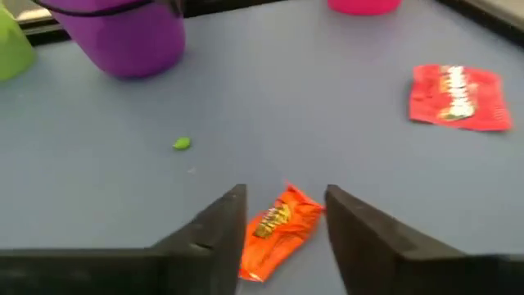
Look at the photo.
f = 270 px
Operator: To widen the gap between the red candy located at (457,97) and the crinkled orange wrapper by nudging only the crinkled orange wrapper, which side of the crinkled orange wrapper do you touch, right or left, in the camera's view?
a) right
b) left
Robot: a) right
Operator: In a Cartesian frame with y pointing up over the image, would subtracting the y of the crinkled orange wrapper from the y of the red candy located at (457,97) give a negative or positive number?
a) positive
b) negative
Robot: a) positive
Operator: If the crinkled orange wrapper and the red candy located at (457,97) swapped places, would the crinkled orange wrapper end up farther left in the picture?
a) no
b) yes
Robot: a) no
